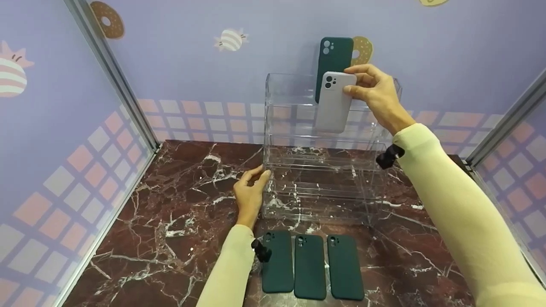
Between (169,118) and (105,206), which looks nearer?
(105,206)

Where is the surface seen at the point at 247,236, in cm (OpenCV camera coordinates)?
(-5.9, 17.0, 48.1)

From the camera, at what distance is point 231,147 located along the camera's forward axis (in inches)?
33.45

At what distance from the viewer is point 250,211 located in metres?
0.521

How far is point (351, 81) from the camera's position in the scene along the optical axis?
489 mm

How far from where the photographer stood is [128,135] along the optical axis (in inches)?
30.28

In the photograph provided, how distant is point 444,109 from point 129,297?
1.001m

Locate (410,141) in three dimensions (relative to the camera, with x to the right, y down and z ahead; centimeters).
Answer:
(24.1, -2.9, 39.8)

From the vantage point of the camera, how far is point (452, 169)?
359 millimetres

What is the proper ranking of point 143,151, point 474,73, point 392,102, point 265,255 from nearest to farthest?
point 392,102, point 265,255, point 474,73, point 143,151

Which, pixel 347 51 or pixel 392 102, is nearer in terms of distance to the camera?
pixel 392 102

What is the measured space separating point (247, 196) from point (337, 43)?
40.7 centimetres

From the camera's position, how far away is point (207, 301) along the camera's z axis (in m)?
0.384

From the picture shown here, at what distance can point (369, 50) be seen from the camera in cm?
59.5

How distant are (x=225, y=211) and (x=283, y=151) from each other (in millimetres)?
306

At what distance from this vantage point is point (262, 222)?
0.638m

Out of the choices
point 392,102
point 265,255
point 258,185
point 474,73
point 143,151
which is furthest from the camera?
point 143,151

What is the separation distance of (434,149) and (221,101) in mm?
605

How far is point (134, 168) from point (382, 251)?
2.772ft

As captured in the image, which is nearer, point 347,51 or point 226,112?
point 347,51

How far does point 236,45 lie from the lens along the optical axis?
2.015ft

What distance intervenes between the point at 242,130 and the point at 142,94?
0.351m

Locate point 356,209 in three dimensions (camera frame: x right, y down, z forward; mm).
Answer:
(242, 153, 667)
